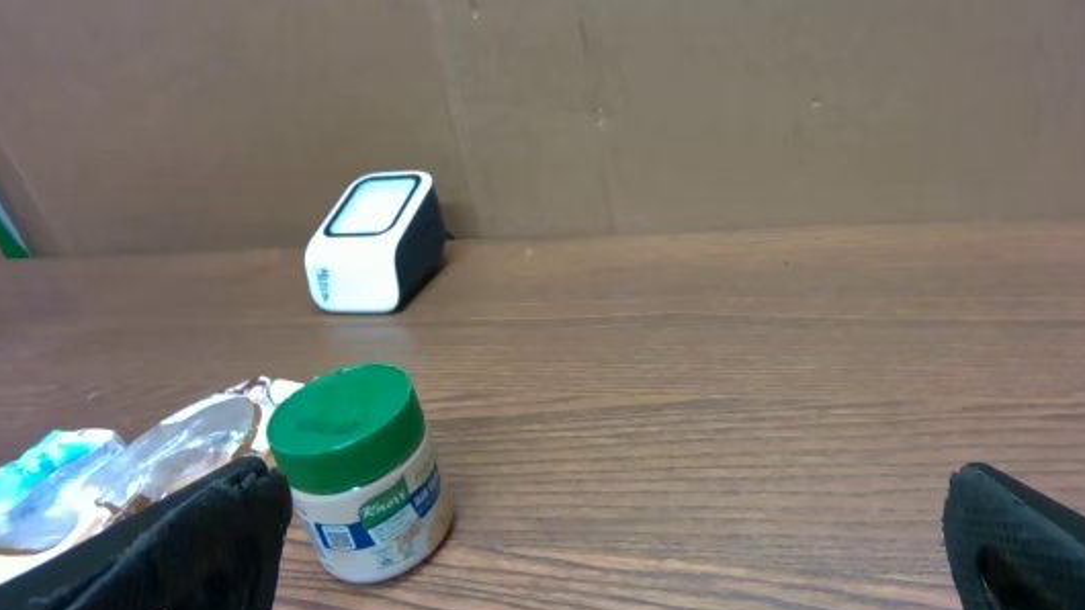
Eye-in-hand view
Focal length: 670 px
Operator: For my lab report, what is the width of the white barcode scanner at pixel (373, 256), in metres?
Robot: Side to side, the width of the white barcode scanner at pixel (373, 256) is about 0.115 m.
Operator: Compare the depth of the white barcode scanner at pixel (373, 256) and the green-lidded jar at pixel (344, 430). Which is farther?
Robot: Depth comparison of the white barcode scanner at pixel (373, 256) and the green-lidded jar at pixel (344, 430): the farther is the white barcode scanner.
Operator: how far the green-lidded jar at pixel (344, 430) from the white barcode scanner at pixel (373, 256)
(Unit: metres)
Robot: A string stretched from the green-lidded jar at pixel (344, 430) to the white barcode scanner at pixel (373, 256) would measure 0.290 m.
